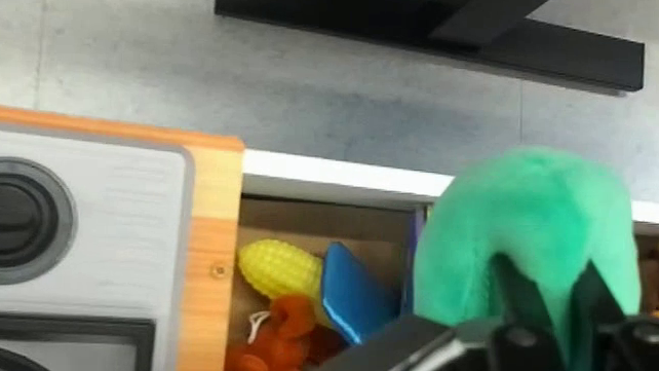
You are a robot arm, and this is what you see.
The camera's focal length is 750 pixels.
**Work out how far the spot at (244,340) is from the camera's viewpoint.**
roughly 0.394m

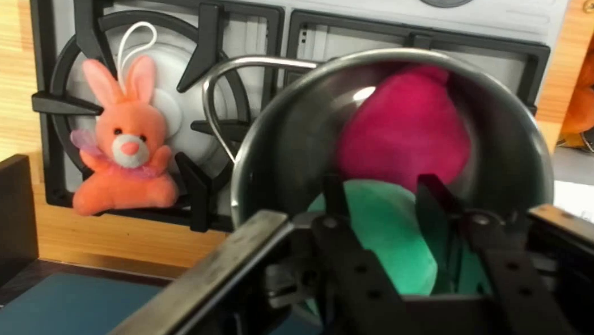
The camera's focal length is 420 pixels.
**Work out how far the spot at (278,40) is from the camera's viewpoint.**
roughly 0.232m

